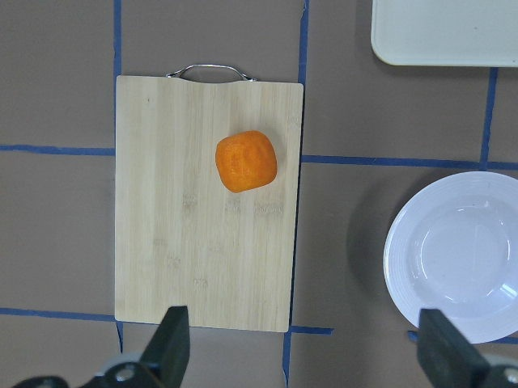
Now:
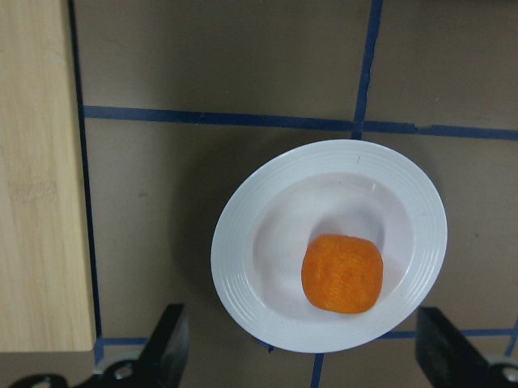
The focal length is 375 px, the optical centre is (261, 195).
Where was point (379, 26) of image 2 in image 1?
[494, 99]
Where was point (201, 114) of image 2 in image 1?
[375, 159]
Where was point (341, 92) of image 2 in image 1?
[470, 142]
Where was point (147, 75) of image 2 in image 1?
[343, 135]
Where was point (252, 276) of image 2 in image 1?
[411, 273]
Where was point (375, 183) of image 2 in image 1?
[502, 203]
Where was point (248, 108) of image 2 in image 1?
[406, 154]
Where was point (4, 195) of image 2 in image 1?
[249, 211]
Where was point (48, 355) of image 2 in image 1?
[253, 335]
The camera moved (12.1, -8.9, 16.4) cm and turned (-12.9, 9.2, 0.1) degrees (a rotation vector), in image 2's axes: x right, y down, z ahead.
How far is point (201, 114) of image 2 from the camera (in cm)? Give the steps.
Match in image 1: (375, 159)
Lens distortion: small
Without the rotation = (375, 159) rotated by (12.9, -9.2, -0.1) degrees = (315, 73)
Parallax in x = 315 - 201 = 114 px
Pixels from centre = 315 - 261 = 54 px
Depth = (focal length · move right - pixels from centre · move ahead) / parallax = (375 · 12.1 - 54 · 16.4) / 114 = (4537.5 - 885.6) / 114 = 3651.9 / 114 = 32.0 cm
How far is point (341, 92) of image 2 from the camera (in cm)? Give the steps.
Match in image 1: (470, 142)
Lens distortion: small
Without the rotation = (470, 142) rotated by (12.9, -9.2, -0.1) degrees = (406, 58)
Parallax in x = 406 - 341 = 65 px
Pixels from centre = 406 - 261 = 145 px
Depth = (focal length · move right - pixels from centre · move ahead) / parallax = (375 · 12.1 - 145 · 16.4) / 65 = (4537.5 - 2378) / 65 = 2159.5 / 65 = 33.2 cm
